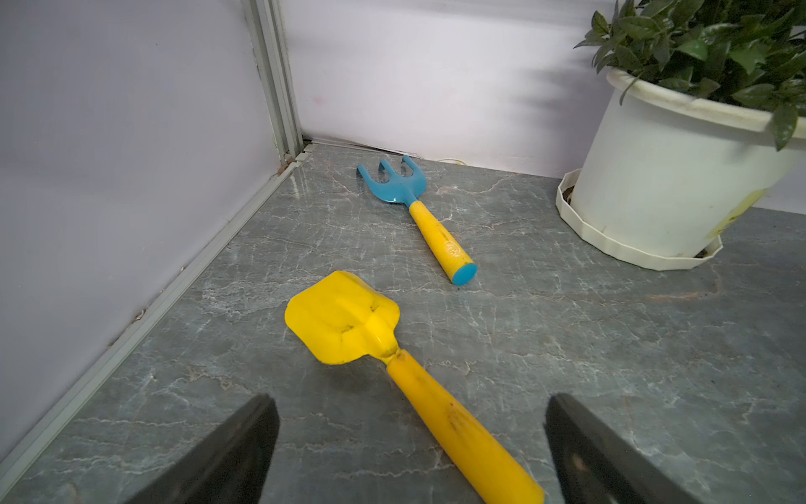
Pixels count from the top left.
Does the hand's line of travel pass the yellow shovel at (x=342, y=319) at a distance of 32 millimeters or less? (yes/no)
No
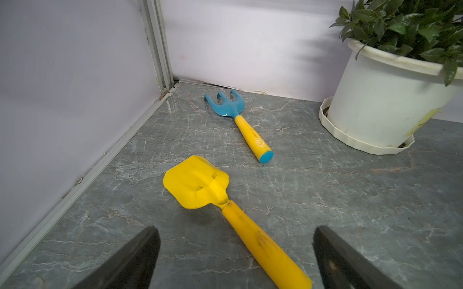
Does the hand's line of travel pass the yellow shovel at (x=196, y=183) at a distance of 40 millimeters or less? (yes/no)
No
